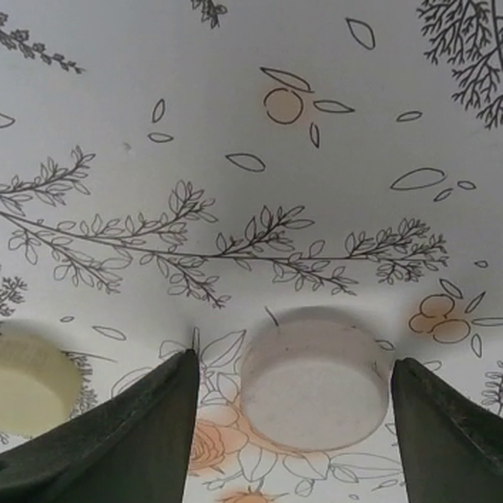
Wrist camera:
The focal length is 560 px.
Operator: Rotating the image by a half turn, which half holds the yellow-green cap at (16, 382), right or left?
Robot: Right.
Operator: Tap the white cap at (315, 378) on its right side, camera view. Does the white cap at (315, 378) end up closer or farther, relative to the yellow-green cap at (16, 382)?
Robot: Closer.
